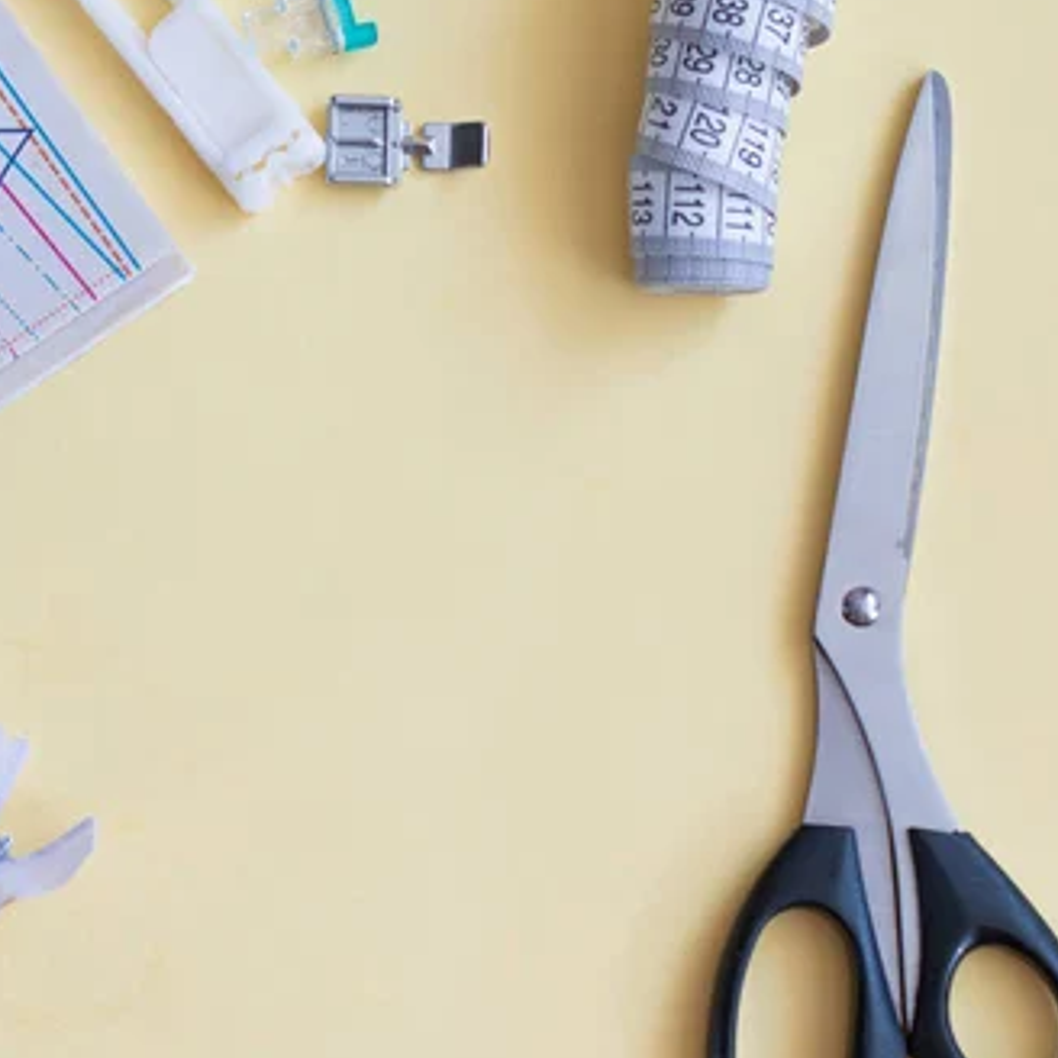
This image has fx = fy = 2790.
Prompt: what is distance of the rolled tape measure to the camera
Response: 0.498 metres

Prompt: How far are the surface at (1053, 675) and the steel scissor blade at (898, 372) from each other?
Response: 0.065 metres

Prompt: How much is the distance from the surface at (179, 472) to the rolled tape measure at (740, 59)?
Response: 0.126 metres

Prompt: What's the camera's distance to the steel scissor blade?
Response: 0.512 metres

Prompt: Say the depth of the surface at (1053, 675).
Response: 0.521 metres

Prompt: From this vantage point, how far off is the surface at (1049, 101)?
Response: 0.523 metres

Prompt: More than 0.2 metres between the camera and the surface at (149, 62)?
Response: Yep

